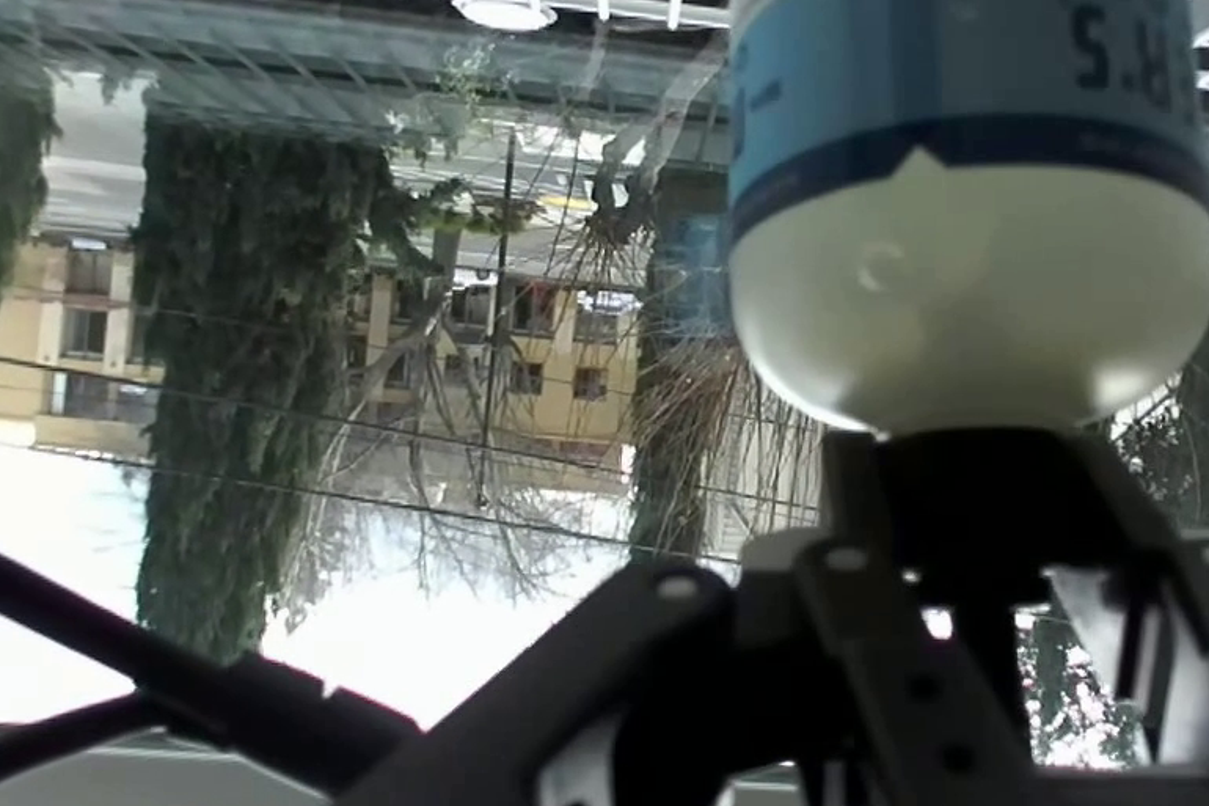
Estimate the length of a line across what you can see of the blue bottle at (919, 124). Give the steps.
Real size ≈ 6.2 cm
Opposite edges: (730, 124), (1200, 124)
Apparent size = 1200 - 730 = 470 px
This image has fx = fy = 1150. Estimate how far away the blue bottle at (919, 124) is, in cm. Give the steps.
Distance from the camera = focal length × real size / apparent size = 1150 × 6.2 / 470 = 15.2 cm
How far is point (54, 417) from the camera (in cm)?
47.9
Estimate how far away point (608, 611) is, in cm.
11.5
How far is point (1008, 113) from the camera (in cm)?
13.7
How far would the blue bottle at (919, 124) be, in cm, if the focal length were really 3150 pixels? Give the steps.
Distance from the camera = focal length × real size / apparent size = 3150 × 6.2 / 470 = 41.6 cm
